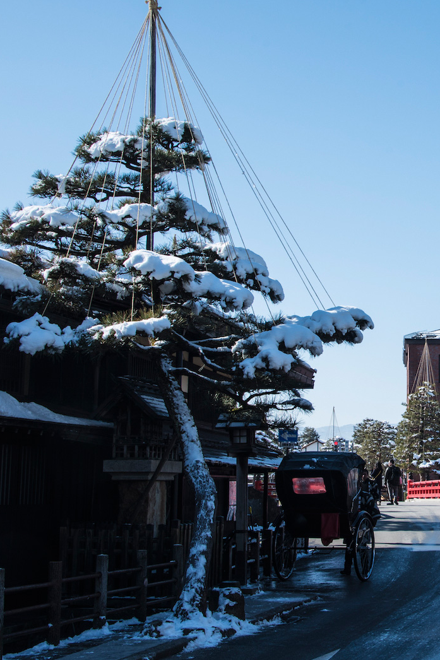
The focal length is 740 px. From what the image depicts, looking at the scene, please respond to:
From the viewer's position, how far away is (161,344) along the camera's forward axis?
10922 millimetres

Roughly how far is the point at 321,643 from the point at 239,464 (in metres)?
5.69

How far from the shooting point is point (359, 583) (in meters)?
15.3

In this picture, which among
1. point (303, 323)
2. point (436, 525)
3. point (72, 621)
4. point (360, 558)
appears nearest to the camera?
point (72, 621)

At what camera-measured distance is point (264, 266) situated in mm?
13505

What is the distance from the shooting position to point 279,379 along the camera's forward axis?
11.6 meters

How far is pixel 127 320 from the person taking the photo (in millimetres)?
10888

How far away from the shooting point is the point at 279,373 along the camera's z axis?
36.7 feet

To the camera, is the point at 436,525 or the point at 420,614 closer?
the point at 420,614

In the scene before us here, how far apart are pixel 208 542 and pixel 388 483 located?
19120 millimetres

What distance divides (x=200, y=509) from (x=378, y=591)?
16.3 ft

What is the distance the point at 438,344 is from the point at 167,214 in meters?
64.3

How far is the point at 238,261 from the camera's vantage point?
42.8 feet

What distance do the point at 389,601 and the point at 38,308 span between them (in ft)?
26.1

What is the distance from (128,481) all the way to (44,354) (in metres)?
3.89

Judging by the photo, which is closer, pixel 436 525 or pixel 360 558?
pixel 360 558

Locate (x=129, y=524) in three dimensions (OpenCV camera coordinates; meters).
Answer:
(-1.65, 3.55, 13.54)

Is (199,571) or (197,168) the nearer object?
(199,571)

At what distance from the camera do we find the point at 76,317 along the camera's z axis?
15120 mm

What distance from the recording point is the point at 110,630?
10.7m

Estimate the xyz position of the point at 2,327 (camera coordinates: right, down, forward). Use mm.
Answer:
(-4050, -53, 13784)

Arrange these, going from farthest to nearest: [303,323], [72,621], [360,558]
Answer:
[360,558] → [303,323] → [72,621]

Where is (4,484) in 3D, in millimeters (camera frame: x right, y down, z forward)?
(-3876, 2778, 13356)
